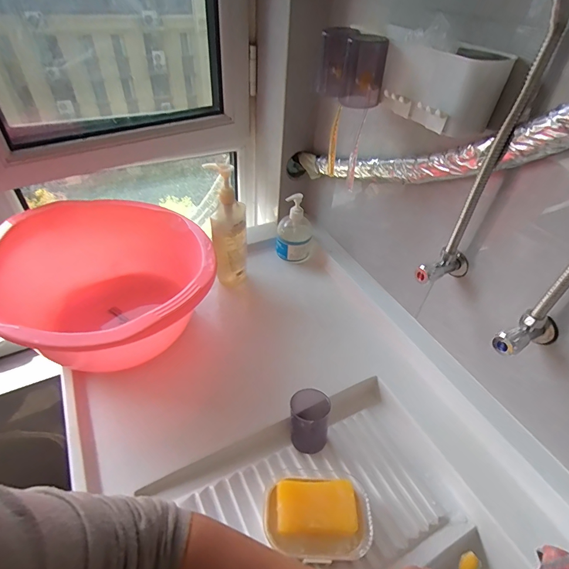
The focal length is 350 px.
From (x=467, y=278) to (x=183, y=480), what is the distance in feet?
1.774

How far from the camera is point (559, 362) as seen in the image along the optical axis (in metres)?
0.469

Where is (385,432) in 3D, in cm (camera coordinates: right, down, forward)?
(17.6, 25.7, 61.3)

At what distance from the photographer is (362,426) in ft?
2.013

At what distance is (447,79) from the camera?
0.418m

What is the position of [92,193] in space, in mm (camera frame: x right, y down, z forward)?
(-492, -233, 902)

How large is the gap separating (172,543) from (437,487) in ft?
1.426

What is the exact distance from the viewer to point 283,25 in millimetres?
688

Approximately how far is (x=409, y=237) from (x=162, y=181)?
0.697 meters

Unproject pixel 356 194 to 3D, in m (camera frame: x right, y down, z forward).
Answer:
(0.191, -0.238, 0.928)

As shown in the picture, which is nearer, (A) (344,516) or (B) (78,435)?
(A) (344,516)

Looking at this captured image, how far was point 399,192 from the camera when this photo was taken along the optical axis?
90.7 centimetres

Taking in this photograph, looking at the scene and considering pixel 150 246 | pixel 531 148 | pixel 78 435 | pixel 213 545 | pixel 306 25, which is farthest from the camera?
pixel 150 246

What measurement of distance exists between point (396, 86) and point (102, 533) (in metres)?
0.589

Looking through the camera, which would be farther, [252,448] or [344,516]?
[252,448]

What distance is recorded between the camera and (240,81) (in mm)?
819

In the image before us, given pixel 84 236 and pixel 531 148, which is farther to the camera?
pixel 84 236

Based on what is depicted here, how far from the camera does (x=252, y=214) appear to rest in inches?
42.63

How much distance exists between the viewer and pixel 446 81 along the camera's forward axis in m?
0.420

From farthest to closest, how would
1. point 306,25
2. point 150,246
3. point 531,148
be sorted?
point 150,246
point 306,25
point 531,148

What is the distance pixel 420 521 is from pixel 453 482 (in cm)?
9.4

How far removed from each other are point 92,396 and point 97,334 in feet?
0.522

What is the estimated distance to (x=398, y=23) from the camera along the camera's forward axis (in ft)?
1.831
